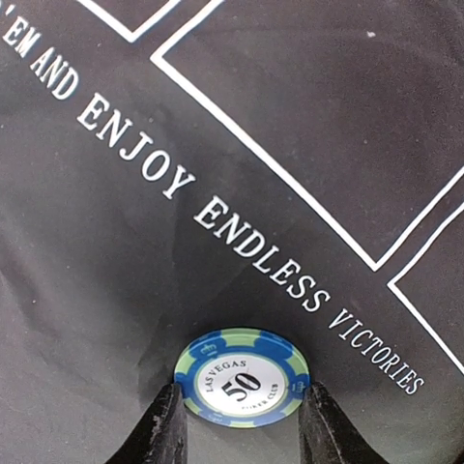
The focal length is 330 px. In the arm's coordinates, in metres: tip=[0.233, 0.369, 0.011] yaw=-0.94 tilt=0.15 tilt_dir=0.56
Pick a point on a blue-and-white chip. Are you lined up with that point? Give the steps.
Blue-and-white chip: pixel (243, 377)
Spot straight below the gripper: (243, 399)
Error right in the picture ~ 0.000 m
Error up in the picture ~ 0.014 m
Picture right, in the arm's axes = (cos(yaw), sin(yaw)) = (cos(-0.94), sin(-0.94)) = (0.590, -0.808)
Picture up, in the arm's axes = (-sin(yaw), cos(yaw)) = (0.808, 0.590)
Move = error right * picture right + error up * picture up = 0.000 * (0.590, -0.808) + 0.014 * (0.808, 0.590) = (0.011, 0.008) m
Target = tip + move = (0.233, 0.369) + (0.011, 0.008) = (0.244, 0.377) m
Distance to move = sqrt(0.011**2 + 0.008**2) = 0.014 m
Lined up (within 0.02 m)? 0.014 < 0.02, so yes
